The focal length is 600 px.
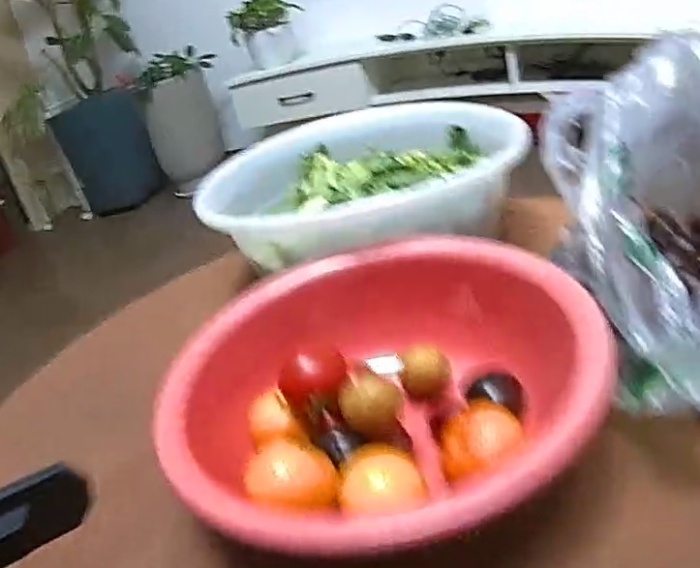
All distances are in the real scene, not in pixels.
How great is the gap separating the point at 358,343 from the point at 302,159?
23.2 centimetres

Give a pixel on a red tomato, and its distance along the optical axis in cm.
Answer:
(313,370), 25.5 cm

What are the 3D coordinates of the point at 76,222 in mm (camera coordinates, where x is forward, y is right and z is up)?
(2696, -1324, 360)

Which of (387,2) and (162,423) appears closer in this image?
(162,423)

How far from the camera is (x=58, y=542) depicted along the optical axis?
272 mm

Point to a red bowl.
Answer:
(550,336)

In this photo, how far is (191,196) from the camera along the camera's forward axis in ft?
7.84

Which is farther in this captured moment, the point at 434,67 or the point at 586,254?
the point at 434,67

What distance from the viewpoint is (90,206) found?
8.438 ft

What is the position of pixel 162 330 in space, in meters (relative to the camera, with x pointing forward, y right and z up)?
(0.442, -0.144, -0.031)

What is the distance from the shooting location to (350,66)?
1923mm

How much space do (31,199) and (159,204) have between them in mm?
841

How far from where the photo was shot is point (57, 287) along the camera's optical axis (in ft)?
6.66

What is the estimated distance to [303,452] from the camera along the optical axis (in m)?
0.23

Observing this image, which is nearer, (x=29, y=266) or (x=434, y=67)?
(x=434, y=67)

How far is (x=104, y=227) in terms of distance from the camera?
2439mm

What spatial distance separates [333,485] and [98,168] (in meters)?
2.49

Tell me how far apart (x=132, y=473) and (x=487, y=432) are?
201 millimetres

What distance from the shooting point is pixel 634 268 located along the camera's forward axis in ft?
0.74
